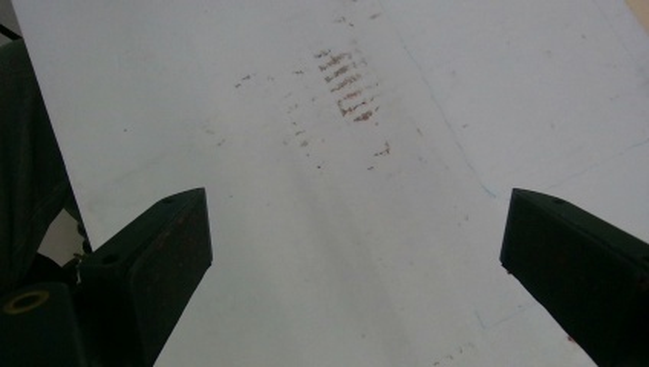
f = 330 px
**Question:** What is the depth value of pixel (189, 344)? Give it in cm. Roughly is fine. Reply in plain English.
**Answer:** The camera is 25cm from pixel (189, 344).

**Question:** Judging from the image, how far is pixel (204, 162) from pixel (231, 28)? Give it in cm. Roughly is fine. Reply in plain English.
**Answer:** Roughly 12cm.

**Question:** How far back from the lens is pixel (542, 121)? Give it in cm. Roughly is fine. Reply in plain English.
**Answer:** Somewhere near 28cm.

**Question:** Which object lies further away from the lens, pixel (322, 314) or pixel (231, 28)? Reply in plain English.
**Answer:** It's pixel (231, 28).

